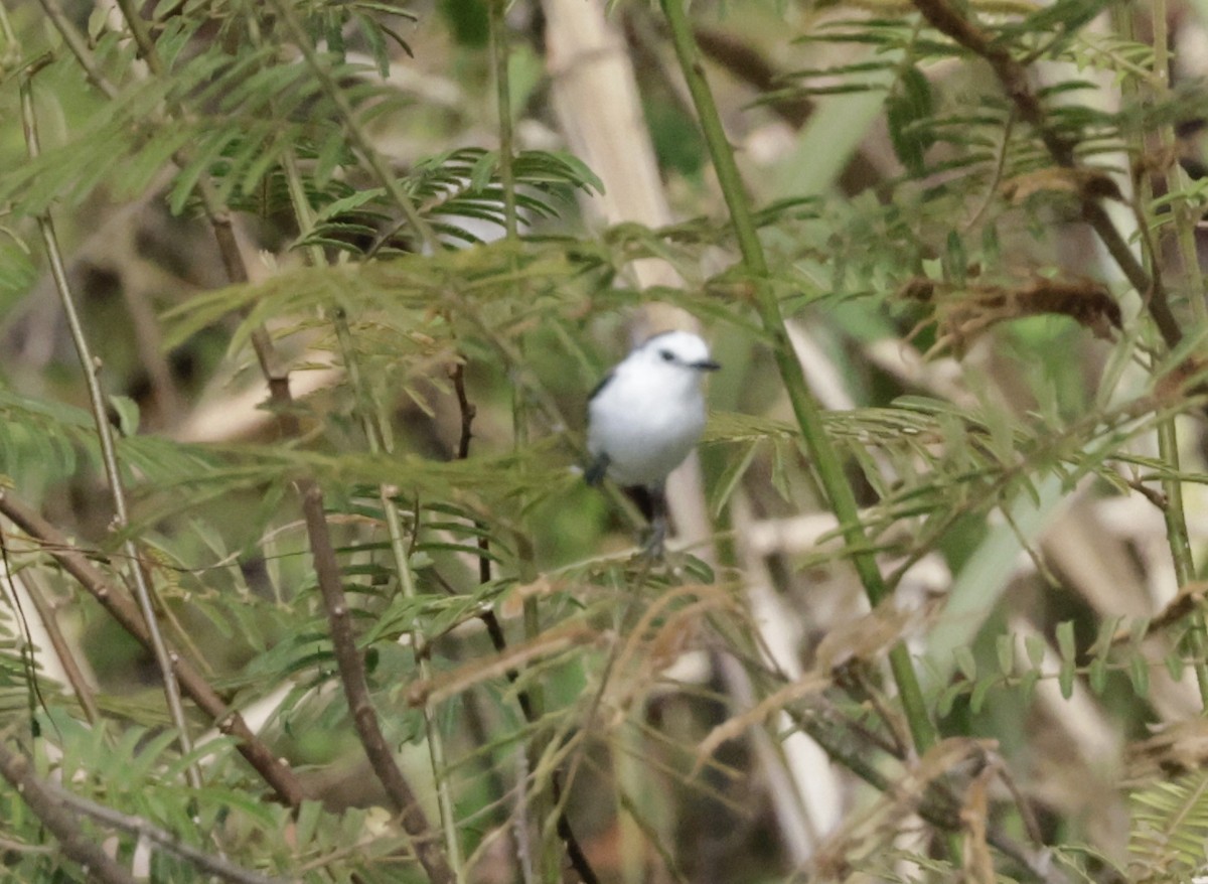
Teleop here, how wide is the thin twig @ [108, 442] so I can set the jaws, in centimetres?
I'd put it at 0.5 cm.
How far is the thin twig @ [108, 442] from where the picture was taken, in centimetres?
Looks like 89.9 cm.
Roughly how long would you say the dry brown leaf @ [1007, 307] is, in centimetres?
Somewhere around 7.8 cm.
In this picture, how far from the camera is the dry brown leaf @ [1007, 307], in centimetres?
Close to 75.8 cm.
